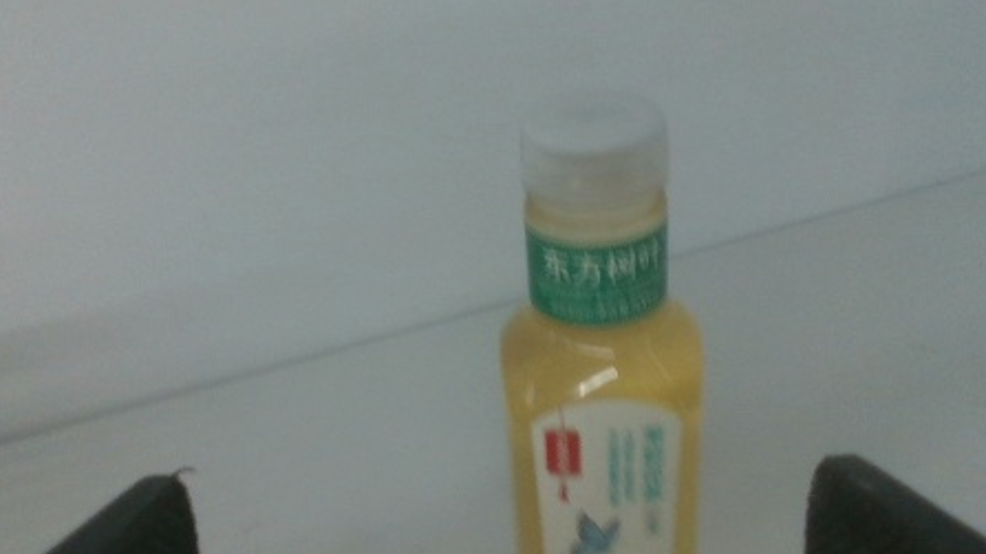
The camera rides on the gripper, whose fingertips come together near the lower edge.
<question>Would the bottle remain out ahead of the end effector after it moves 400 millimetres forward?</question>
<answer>no</answer>
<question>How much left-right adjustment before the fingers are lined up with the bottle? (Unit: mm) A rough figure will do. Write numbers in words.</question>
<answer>right by thirty-four millimetres</answer>
